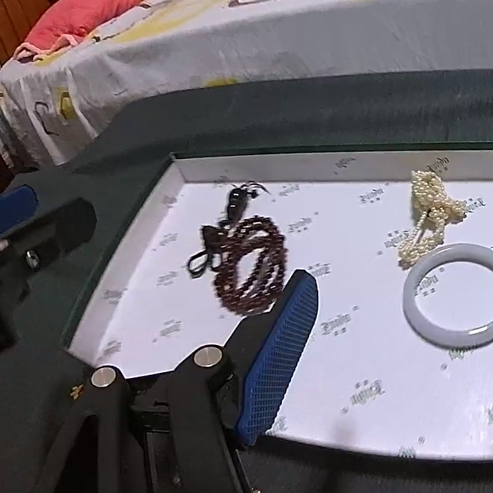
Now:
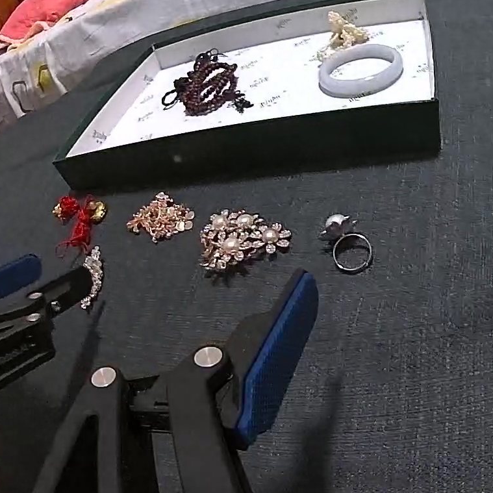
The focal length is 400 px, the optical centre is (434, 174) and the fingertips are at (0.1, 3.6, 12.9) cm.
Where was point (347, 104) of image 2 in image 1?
[447, 366]
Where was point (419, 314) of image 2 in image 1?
out of view
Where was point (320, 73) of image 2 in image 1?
[405, 288]
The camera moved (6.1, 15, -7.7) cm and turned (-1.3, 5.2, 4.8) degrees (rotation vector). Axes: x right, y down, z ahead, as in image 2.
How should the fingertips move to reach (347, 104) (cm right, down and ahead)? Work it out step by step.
In image 1: (447, 366)
Lens distortion: significant, but it mostly cancels in the depth
Without the rotation = (447, 366) rotated by (1.3, -5.2, -4.8) degrees = (426, 355)
Shift in y = 355 - 104 = 251 px
Pixels from centre = 355 - 174 = 181 px
Depth = (focal length * move down - pixels from centre * move ahead) / shift = (400 * 15 - 181 * (-7.7)) / 251 = (6000 - (-1393.7)) / 251 = 7393.7 / 251 = 29.5 cm
Right of the camera ~ -6.5 cm
Down from the camera ~ -5.3 cm
Offset = (right, down, depth) - fingertips = (-6.5, -5.3, 29.5) - (0.1, 3.6, 12.9) = (-6.6, -8.9, 16.6) cm
Would closing now pinch that exact spot? no
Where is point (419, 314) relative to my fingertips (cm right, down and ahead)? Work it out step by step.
In image 1: out of view, so can't triangulate
Estimated depth ~ 16.5 cm
Right of the camera ~ -0.6 cm
Down from the camera ~ 6.0 cm
Offset = (right, down, depth) - fingertips = (-0.6, 6.0, 16.5) - (0.1, 3.6, 12.9) = (-0.7, 2.4, 3.6) cm
Would closing now pinch that exact spot? no
